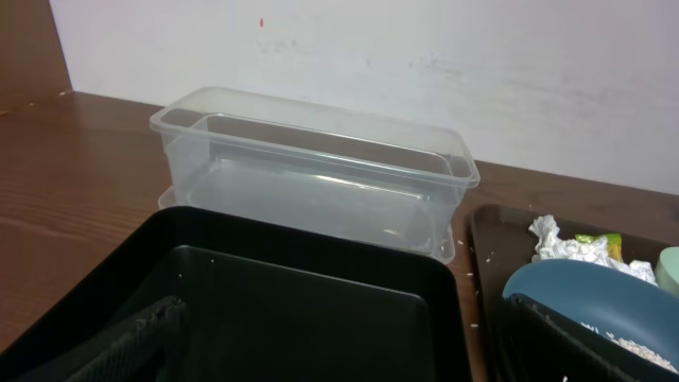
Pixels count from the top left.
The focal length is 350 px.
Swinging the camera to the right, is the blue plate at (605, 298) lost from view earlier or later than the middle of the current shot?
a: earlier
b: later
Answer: b: later
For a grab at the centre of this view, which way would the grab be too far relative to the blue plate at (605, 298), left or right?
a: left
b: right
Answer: a: left
